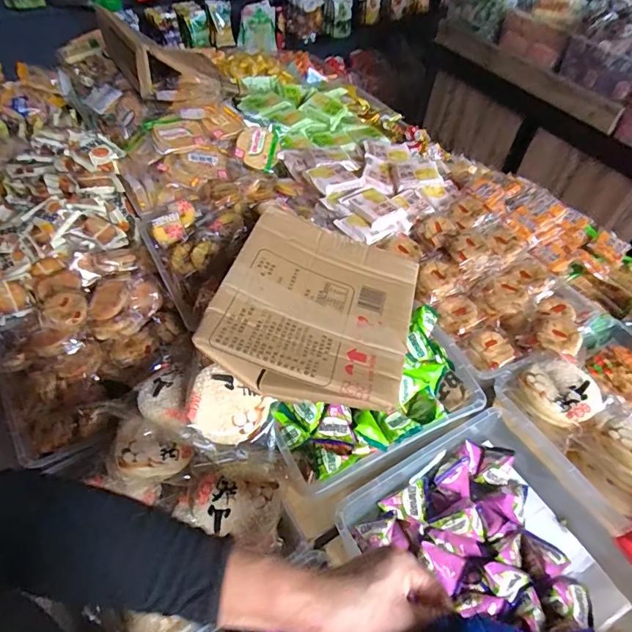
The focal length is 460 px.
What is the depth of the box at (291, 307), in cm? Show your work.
Edges: (209, 301), (402, 377)
Physical size ≈ 28.8 cm
Apparent size = √((402 − 209)² + (377 − 301)²) = 207 px
Depth = focal length × physical size ÷ apparent size = 460 × 28.8 ÷ 207 = 64.0 cm
